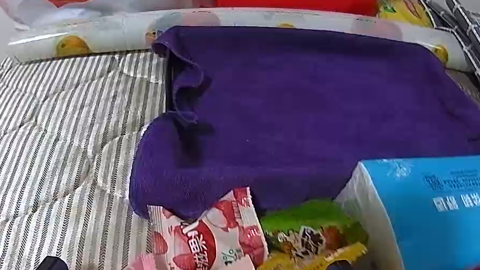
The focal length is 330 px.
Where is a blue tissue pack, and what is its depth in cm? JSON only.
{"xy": [434, 220], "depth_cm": 15.6}
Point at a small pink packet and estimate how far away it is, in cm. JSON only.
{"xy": [196, 249], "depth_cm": 19.0}
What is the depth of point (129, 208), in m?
0.236
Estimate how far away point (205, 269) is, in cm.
18.8
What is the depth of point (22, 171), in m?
0.258
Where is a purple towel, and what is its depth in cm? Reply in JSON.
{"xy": [276, 111], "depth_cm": 29.6}
